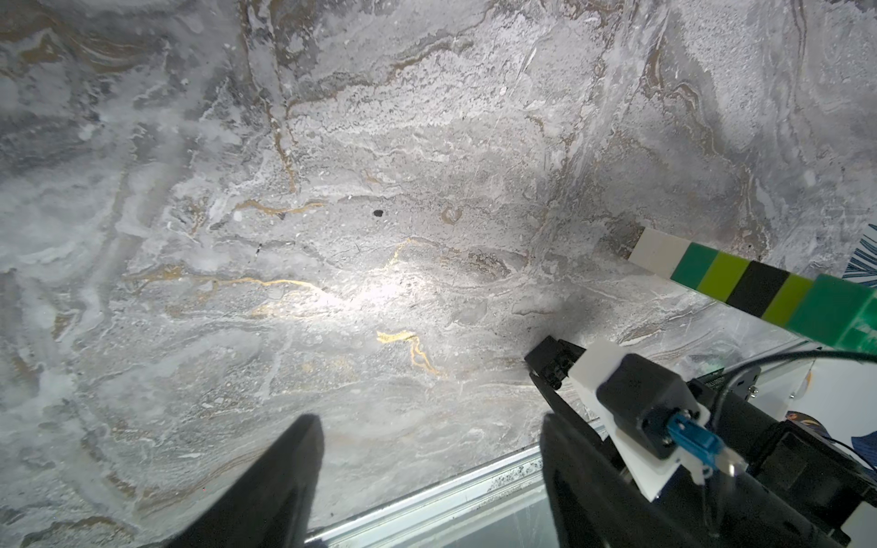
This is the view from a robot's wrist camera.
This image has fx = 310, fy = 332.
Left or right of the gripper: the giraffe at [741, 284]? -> right
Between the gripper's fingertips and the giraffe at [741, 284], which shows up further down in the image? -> the gripper's fingertips
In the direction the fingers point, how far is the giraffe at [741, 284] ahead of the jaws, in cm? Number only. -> 11.7
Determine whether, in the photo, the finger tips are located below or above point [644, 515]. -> above
